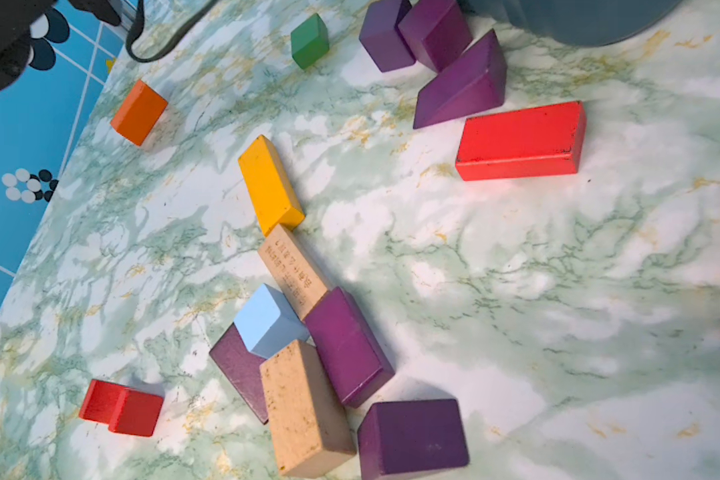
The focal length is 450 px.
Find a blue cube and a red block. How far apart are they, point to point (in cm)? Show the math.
Blue cube: pixel (266, 320), depth: about 25.5 cm
Red block: pixel (529, 142), depth: about 22.0 cm
Difference across the image: about 15.9 cm
Depth difference = 25.5 - 22.0 = 3.5 cm
Distance = sqrt(difference across the image^2 + depth difference^2) = sqrt(15.9^2 + 3.5^2) = 16.3 cm
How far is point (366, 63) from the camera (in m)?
0.332
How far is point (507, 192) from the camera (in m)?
0.234
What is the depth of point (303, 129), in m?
0.347
